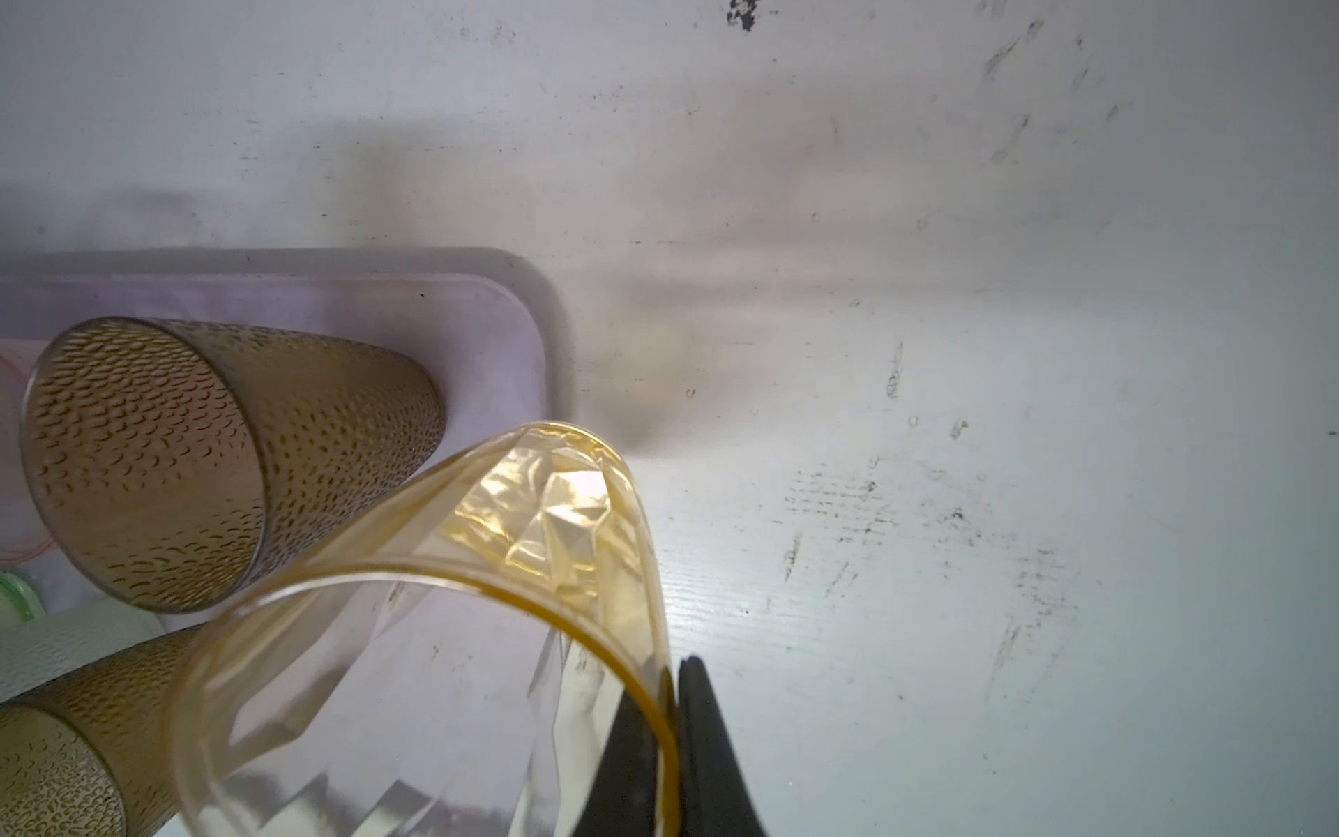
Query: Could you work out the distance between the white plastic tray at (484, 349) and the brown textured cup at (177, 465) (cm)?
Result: 10.7
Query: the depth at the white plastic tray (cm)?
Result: 20.8
